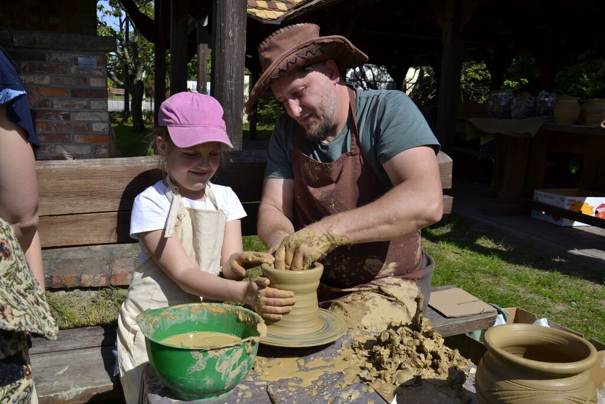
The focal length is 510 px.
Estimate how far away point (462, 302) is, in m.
2.811
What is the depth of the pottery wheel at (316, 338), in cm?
178.6
